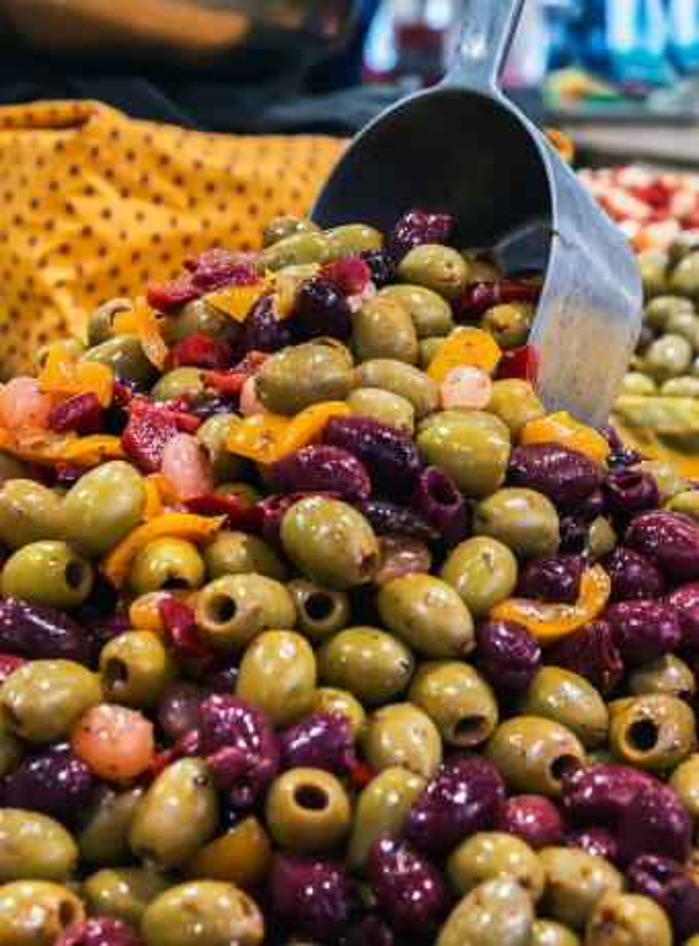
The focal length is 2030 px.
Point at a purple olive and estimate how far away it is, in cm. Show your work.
Location: (241, 739)
Opposite edges: (218, 694), (258, 798)
Size in the image = √((258 − 218)² + (798 − 694)²) = 111 px
Physical size ≈ 2.2 cm
Distance from the camera = focal length × physical size ÷ size in the image = 2030 × 2.2 ÷ 111 = 40.2 cm
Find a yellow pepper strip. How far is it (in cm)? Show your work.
Location: (157, 531)
Opposite edges: (101, 566), (225, 517)
Size in the image = √((225 − 101)² + (566 − 517)²) = 133 px
Physical size ≈ 3.0 cm
Distance from the camera = focal length × physical size ÷ size in the image = 2030 × 3.0 ÷ 133 = 45.8 cm
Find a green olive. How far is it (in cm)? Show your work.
Location: (175, 815)
Opposite edges: (149, 866), (202, 761)
Size in the image = √((202 − 149)² + (866 − 761)²) = 118 px
Physical size ≈ 2.3 cm
Distance from the camera = focal length × physical size ÷ size in the image = 2030 × 2.3 ÷ 118 = 39.6 cm
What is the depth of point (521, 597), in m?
0.46
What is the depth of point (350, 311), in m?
0.51
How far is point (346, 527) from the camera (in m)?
0.43
